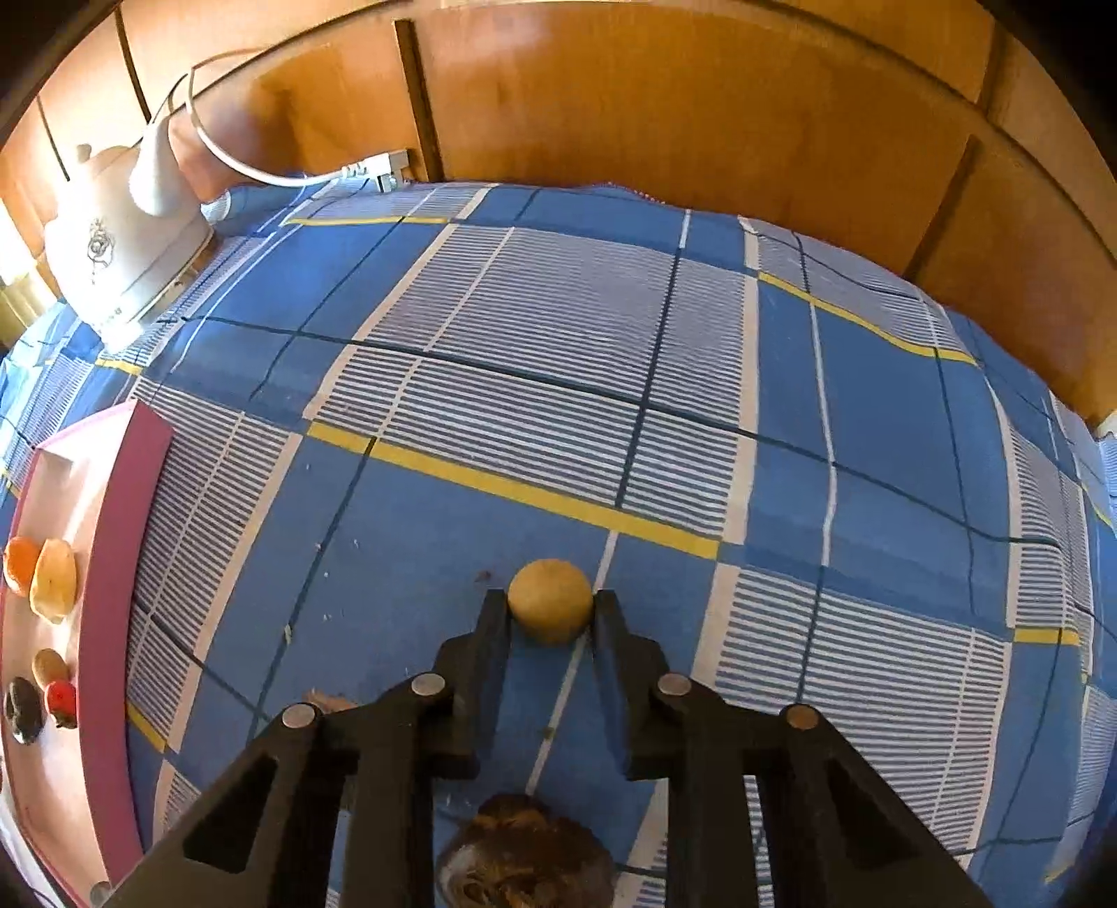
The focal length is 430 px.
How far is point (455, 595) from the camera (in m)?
0.132
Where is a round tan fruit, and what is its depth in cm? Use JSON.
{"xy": [550, 599], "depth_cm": 11.2}
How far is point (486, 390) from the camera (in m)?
0.163
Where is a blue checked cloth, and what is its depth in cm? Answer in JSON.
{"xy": [629, 350], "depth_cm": 17.1}
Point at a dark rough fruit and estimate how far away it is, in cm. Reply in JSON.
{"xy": [524, 856], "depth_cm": 7.8}
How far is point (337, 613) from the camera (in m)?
0.129
